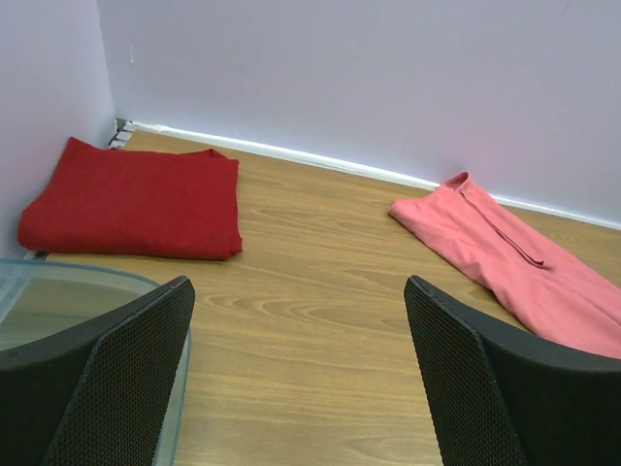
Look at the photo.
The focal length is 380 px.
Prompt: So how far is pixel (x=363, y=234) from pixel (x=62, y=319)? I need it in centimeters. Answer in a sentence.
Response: The vector from pixel (x=363, y=234) to pixel (x=62, y=319) has a length of 40.0cm.

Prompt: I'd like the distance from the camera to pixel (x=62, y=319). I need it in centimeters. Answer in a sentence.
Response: The range from the camera to pixel (x=62, y=319) is 38.5cm.

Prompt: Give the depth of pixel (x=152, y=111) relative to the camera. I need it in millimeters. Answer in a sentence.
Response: From the viewpoint of this photo, pixel (x=152, y=111) is 664mm away.

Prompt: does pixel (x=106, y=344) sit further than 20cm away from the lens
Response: no

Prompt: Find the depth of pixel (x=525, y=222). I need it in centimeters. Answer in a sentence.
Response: From the viewpoint of this photo, pixel (x=525, y=222) is 71.6cm away.

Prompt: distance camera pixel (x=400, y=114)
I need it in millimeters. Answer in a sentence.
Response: From the lens, pixel (x=400, y=114) is about 651mm away.

